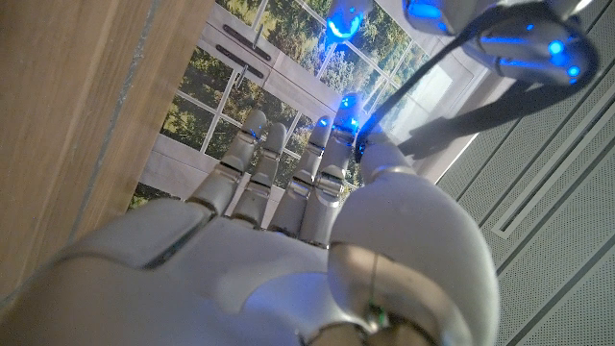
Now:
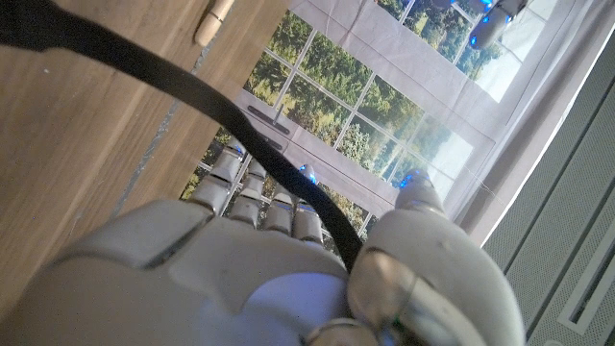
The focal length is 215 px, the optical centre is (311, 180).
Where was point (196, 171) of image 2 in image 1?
[175, 100]
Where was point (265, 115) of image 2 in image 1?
[243, 37]
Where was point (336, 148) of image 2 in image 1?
[320, 78]
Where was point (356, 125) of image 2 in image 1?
[341, 52]
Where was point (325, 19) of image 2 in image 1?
out of view
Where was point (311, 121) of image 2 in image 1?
[294, 46]
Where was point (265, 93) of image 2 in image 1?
[242, 9]
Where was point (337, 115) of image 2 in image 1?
[321, 40]
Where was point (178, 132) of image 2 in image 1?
[153, 57]
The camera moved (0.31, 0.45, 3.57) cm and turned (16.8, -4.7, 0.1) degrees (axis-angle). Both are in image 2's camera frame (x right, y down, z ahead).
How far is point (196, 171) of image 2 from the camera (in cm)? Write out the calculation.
Match in image 1: (175, 100)
Lens distortion: small, but non-square pixels can throw off triangulation
Estimated depth ≈ 56.0 cm
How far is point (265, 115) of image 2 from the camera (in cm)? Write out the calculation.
Match in image 1: (243, 37)
Lens distortion: small, but non-square pixels can throw off triangulation
Estimated depth ≈ 57.6 cm
